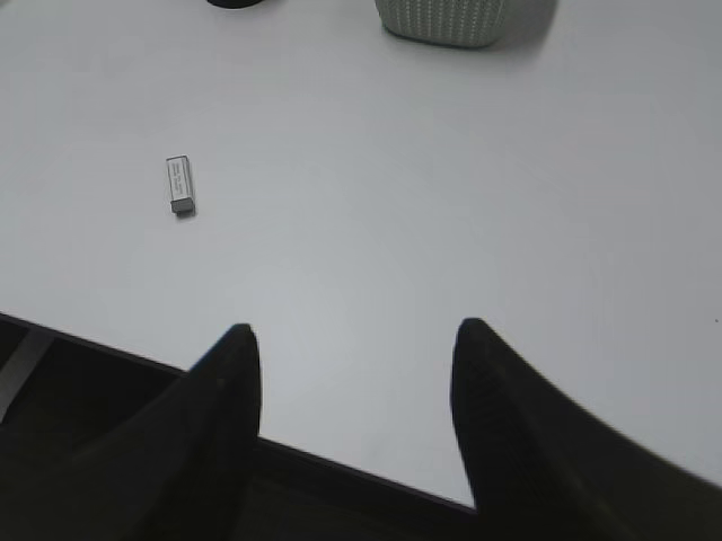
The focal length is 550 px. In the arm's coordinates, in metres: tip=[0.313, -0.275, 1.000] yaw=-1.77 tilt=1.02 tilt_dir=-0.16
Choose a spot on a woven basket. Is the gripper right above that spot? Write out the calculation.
Woven basket: pixel (442, 18)
Spot straight below the gripper: (383, 521)
Offset right in the image ≈ 0.071 m
Offset up in the image ≈ 0.400 m
Image right, in the arm's axes = (cos(yaw), sin(yaw)) = (cos(-1.77), sin(-1.77)) = (-0.198, -0.980)
Image up, in the arm's axes = (-sin(yaw), cos(yaw)) = (0.980, -0.198)
Move = offset right × image right + offset up × image up = 0.071 × (-0.198, -0.980) + 0.400 × (0.980, -0.198) = (0.378, -0.149) m
New position = tip + move = (0.313, -0.275) + (0.378, -0.149) = (0.691, -0.424) m
Distance to move = √(0.378² + (-0.149)²) = 0.406 m
Lined up (within 0.02 m)? 0.406 ≥ 0.02, so no
